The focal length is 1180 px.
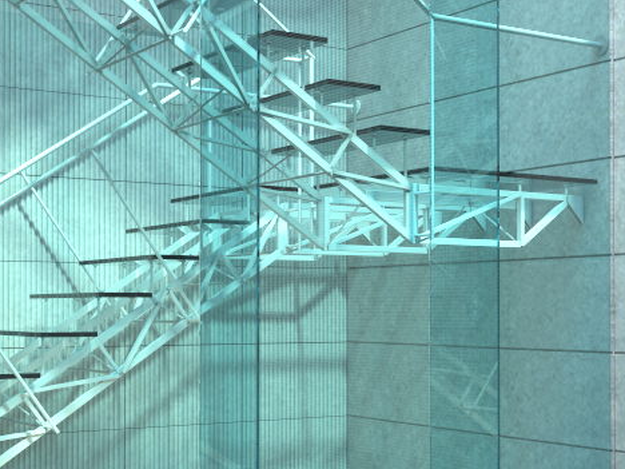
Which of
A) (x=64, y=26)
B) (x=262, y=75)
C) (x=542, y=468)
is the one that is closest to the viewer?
(x=64, y=26)

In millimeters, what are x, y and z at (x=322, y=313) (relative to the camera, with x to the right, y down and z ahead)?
(35, 274, 4096)

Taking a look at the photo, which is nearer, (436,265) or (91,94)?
(91,94)

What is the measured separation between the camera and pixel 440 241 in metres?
4.31

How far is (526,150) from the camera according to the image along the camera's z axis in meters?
4.64

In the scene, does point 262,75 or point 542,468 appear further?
point 542,468

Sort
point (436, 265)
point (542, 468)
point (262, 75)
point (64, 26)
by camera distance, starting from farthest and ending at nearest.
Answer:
point (542, 468) > point (436, 265) > point (262, 75) > point (64, 26)

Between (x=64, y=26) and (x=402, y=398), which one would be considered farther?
(x=402, y=398)

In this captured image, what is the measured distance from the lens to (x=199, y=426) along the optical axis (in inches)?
150

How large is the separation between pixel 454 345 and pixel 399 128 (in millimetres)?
809

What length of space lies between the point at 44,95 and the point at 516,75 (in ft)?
6.24

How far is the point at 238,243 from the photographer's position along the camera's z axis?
3.64 meters

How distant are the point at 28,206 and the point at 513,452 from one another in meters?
2.10

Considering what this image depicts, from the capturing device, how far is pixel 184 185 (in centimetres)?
384

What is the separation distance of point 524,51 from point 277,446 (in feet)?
6.07

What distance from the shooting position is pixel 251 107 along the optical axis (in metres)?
3.59

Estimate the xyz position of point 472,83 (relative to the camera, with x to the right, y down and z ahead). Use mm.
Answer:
(564, -531, 4187)

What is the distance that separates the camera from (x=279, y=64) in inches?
160

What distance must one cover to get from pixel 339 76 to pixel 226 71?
0.58 meters

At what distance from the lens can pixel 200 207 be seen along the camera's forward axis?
12.7 feet

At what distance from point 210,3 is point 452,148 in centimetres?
103

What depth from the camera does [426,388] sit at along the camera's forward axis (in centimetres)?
432

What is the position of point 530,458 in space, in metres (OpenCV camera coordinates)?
(0.85, 0.88, 4.57)
